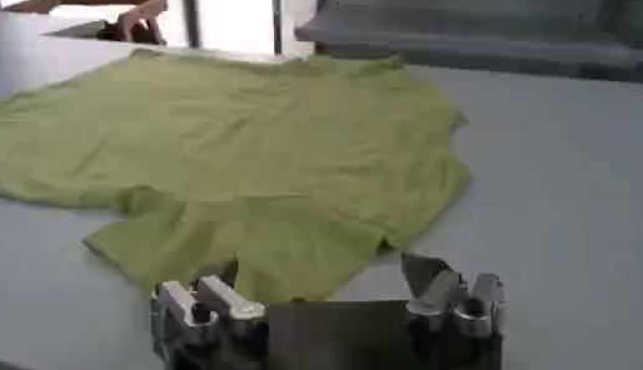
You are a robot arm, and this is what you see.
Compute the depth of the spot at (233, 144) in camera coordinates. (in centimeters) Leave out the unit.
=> 39.8
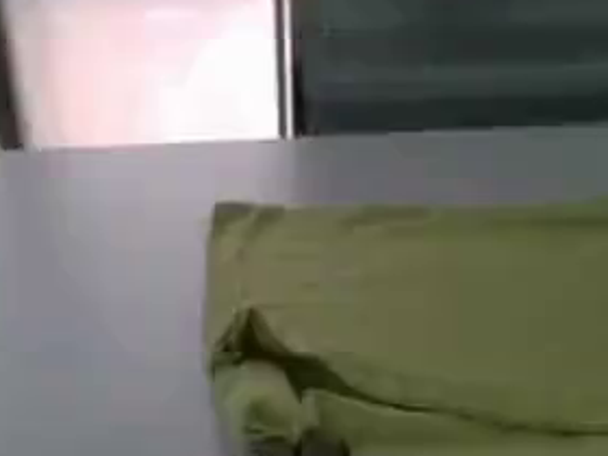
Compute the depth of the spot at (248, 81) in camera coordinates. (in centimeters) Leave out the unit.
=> 172.8
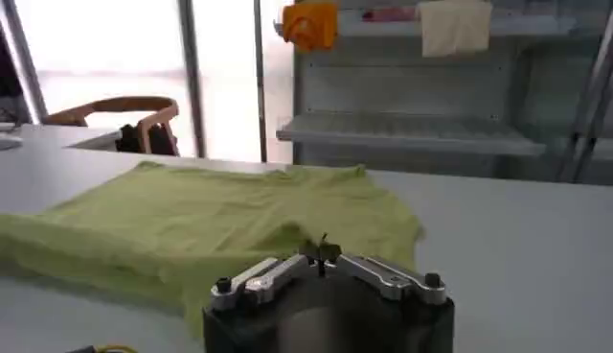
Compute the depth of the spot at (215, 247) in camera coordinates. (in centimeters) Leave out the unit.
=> 36.9
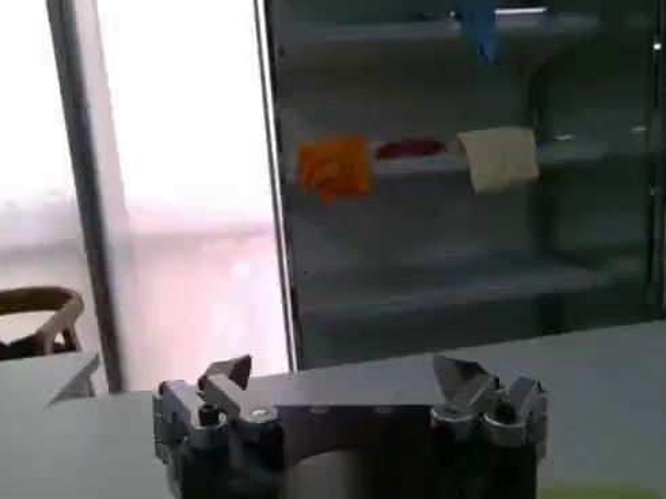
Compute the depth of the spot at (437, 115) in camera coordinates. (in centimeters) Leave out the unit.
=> 155.8
